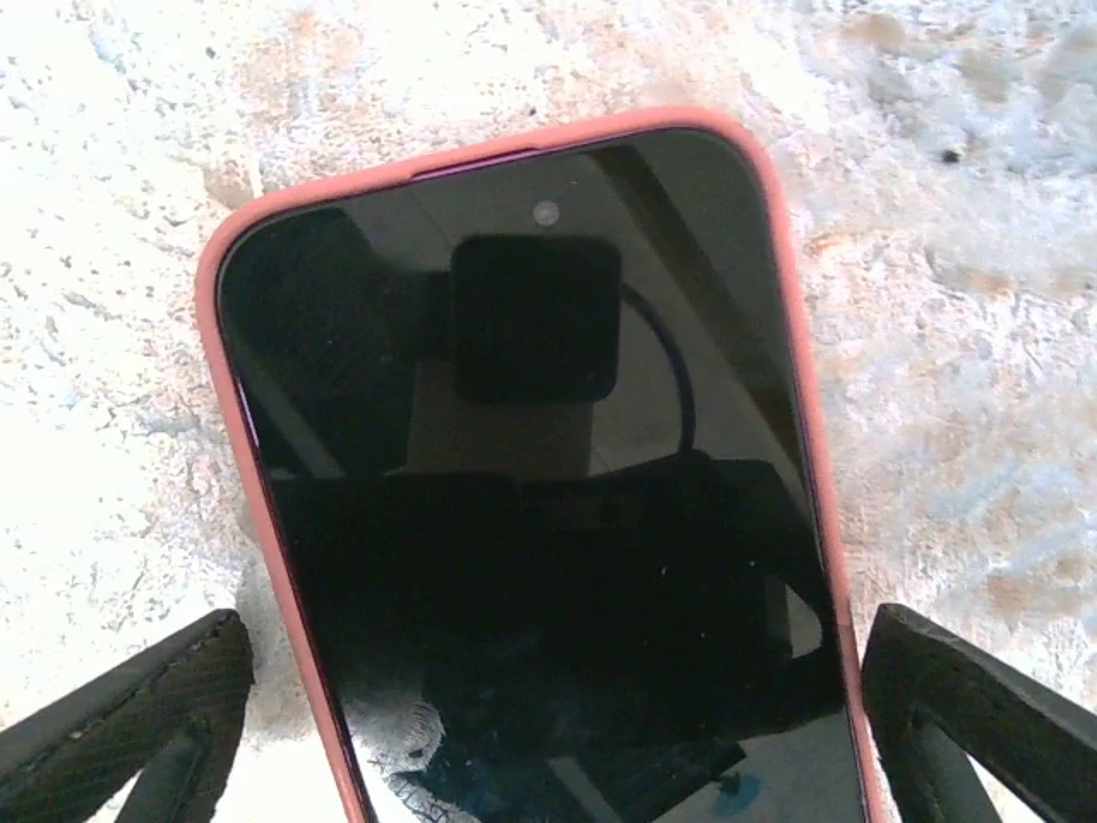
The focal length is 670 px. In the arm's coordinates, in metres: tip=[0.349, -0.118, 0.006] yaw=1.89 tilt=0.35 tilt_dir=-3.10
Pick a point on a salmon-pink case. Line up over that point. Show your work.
Salmon-pink case: pixel (809, 391)
Going straight down, the gripper lands at: (556, 646)
Error right in the image: about 0.037 m
Error up in the image: about 0.035 m
Image right, in the arm's axes = (cos(yaw), sin(yaw)) = (cos(1.89), sin(1.89)) = (-0.314, 0.949)
Image up, in the arm's axes = (-sin(yaw), cos(yaw)) = (-0.949, -0.314)
Move = error right * image right + error up * image up = 0.037 * (-0.314, 0.949) + 0.035 * (-0.949, -0.314) = (-0.045, 0.024) m
Target = tip + move = (0.349, -0.118) + (-0.045, 0.024) = (0.304, -0.094) m
Length of the move = sqrt((-0.045)^2 + 0.024^2) = 0.051 m
Lined up before the move (within 0.02 m)? 0.051 >= 0.02, so no
